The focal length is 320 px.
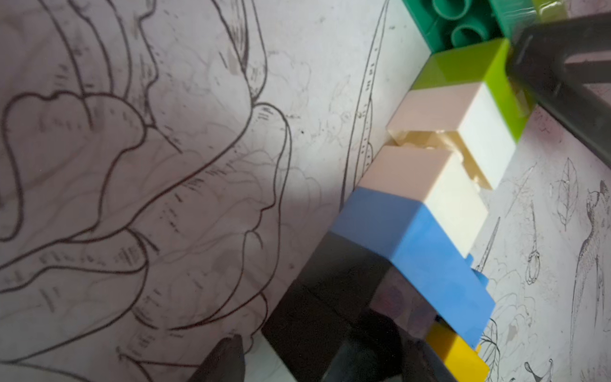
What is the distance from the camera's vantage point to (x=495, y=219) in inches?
6.80

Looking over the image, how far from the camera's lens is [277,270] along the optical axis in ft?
0.354

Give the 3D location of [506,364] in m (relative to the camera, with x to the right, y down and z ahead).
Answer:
(0.132, 0.106, 0.204)

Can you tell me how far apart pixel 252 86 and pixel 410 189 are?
0.056m

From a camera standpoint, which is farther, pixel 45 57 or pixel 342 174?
pixel 342 174

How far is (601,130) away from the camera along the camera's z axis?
8.6 cm

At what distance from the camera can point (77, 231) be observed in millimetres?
79

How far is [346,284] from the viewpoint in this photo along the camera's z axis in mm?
94

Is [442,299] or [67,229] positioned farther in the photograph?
[442,299]

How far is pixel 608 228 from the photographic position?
0.273 meters

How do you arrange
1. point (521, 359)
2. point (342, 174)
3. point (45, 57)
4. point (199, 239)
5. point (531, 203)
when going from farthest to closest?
point (521, 359) > point (531, 203) > point (342, 174) > point (199, 239) > point (45, 57)

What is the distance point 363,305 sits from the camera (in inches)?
3.42

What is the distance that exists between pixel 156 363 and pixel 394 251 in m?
0.073

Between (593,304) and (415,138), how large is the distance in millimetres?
302

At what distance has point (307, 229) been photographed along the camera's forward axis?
0.111 m

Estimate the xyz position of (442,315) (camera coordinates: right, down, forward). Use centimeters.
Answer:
(4.5, 3.8, 10.3)

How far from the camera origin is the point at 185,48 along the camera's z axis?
0.084 metres

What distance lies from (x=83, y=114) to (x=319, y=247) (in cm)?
7.4

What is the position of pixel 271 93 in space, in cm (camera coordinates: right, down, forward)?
(-1.0, -2.8, 9.7)

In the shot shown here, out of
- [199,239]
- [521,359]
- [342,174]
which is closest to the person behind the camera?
[199,239]

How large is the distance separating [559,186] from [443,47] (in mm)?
153
